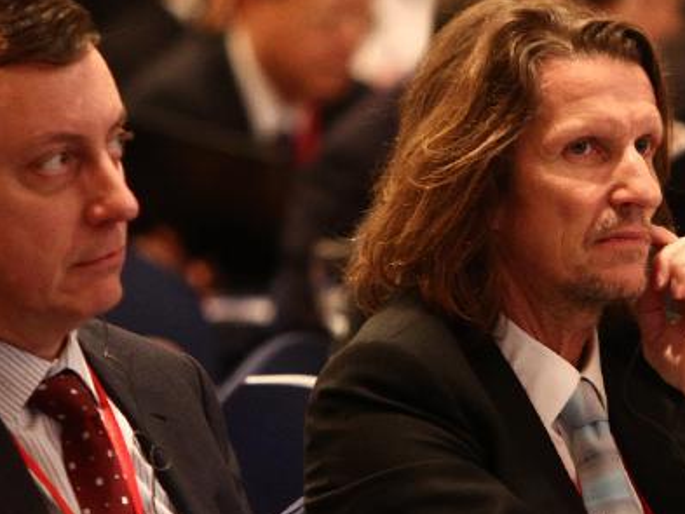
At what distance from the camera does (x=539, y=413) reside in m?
6.48

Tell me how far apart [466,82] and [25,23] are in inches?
35.9

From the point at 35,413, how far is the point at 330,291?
16.4 feet

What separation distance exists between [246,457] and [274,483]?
9 centimetres

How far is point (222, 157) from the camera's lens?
488 inches

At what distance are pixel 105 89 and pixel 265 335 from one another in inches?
224

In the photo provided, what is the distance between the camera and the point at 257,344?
11840mm

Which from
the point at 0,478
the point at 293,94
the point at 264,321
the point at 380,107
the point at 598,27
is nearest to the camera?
the point at 0,478

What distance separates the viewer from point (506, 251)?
22.0 ft

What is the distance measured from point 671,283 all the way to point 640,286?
183 millimetres

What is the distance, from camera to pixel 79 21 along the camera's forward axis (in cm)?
605

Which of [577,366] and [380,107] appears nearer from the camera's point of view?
[577,366]

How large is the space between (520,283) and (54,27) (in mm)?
1017

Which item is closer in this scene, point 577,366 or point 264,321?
point 577,366

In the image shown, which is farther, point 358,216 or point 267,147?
point 267,147

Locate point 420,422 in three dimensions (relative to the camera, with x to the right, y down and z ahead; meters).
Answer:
(0.10, 0.22, 6.26)

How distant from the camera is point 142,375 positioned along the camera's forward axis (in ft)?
21.2

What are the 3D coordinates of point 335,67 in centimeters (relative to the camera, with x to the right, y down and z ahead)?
(-2, -57, 1447)

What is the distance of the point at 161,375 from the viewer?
649cm

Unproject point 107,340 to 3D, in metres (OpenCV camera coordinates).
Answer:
(-0.32, 0.11, 6.52)

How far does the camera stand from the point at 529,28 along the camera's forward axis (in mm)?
6696

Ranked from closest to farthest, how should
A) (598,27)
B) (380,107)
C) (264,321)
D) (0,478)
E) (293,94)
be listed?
(0,478) → (598,27) → (380,107) → (264,321) → (293,94)

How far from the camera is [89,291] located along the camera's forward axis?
5.97m
